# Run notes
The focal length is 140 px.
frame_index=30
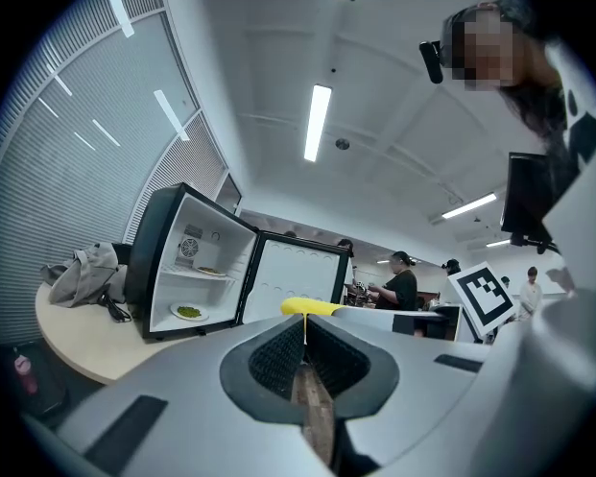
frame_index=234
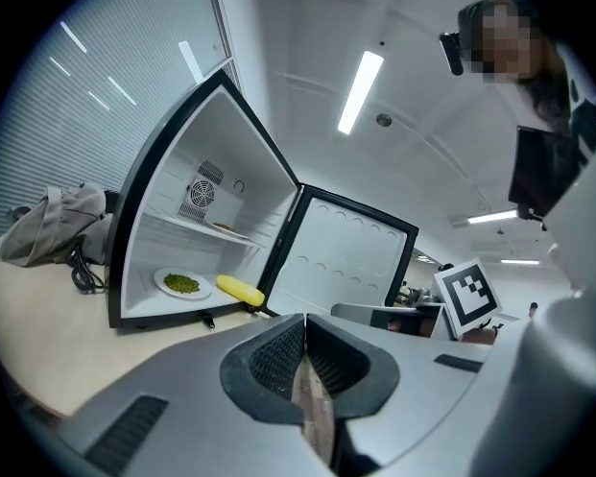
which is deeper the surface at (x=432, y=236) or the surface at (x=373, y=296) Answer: The surface at (x=432, y=236)
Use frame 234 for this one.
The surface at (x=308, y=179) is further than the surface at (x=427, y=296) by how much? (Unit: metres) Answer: About 2.43 m
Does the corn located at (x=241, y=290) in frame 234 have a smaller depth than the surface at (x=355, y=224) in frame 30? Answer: Yes
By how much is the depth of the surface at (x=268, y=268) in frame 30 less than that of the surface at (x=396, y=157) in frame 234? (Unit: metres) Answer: 1.47 m
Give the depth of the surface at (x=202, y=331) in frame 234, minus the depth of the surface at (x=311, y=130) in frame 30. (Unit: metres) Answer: -1.38 m
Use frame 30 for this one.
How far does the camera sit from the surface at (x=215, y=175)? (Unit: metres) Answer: About 1.93 m
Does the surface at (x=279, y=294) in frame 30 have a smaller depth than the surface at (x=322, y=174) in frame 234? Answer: Yes
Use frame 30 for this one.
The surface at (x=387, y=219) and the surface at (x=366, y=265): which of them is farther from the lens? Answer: The surface at (x=366, y=265)
